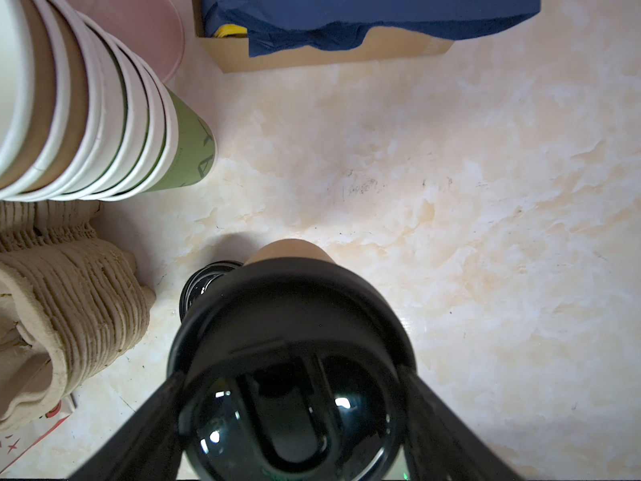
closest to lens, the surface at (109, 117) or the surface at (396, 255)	The surface at (109, 117).
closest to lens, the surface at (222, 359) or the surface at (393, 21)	The surface at (222, 359).
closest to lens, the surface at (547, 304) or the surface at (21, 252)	The surface at (21, 252).
